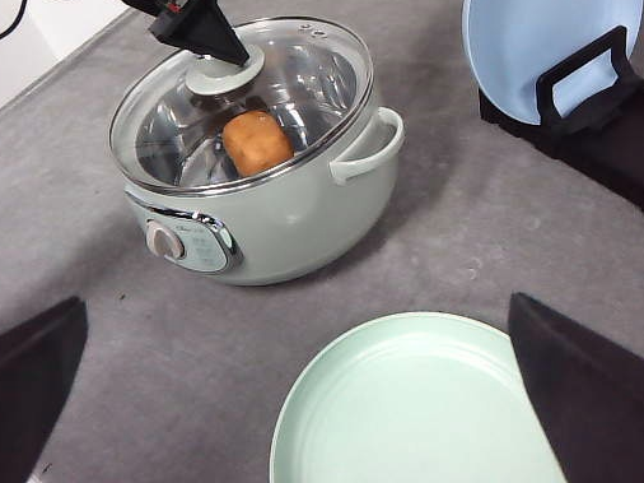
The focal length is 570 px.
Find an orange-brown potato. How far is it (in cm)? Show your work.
Location: (256, 144)
Edge pixels: (229, 154), (280, 128)
Size in the image = √((280 - 229)² + (154 - 128)²) = 57 px
Real size ≈ 5.4 cm
Distance = focal length × real size / size in the image = 570 × 5.4 / 57 = 54.0 cm
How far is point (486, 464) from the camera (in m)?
0.365
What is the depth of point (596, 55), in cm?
52.4
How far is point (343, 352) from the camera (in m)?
0.433
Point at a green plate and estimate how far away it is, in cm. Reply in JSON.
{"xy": [415, 396], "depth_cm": 40.6}
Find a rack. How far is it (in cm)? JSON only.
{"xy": [626, 138], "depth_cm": 51.9}
